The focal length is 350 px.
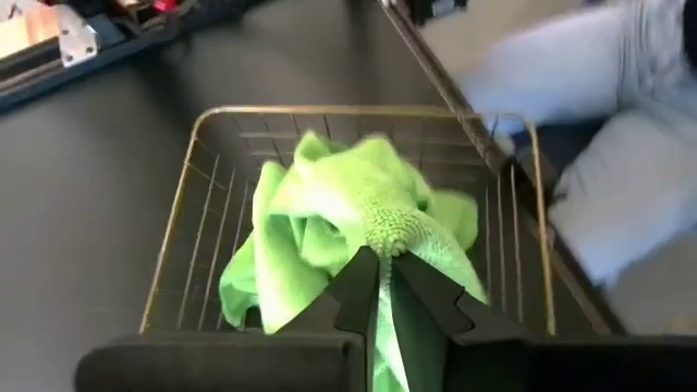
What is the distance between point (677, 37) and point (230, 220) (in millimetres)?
710

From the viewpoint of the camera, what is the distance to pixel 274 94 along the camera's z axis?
17.75 inches

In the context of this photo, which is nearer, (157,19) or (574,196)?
(157,19)

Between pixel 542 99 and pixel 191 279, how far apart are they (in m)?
0.635

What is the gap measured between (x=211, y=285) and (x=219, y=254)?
1.35 inches

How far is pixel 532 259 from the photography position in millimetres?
350

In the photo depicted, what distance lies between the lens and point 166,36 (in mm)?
500

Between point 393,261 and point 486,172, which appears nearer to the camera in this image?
point 393,261

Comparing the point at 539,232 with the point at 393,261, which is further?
the point at 539,232

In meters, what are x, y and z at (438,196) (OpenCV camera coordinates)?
(0.085, -0.003, 0.347)

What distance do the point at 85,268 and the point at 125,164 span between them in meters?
0.131

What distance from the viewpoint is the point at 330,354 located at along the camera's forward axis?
1.38 inches

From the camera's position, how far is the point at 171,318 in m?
0.370

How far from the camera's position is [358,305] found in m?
0.068

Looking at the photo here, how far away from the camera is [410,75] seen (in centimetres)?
44.0

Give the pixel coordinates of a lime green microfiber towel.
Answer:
[361, 218]

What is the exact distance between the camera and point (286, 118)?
43.6cm

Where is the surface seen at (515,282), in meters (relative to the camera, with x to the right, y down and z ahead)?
(0.161, 0.081, 0.345)
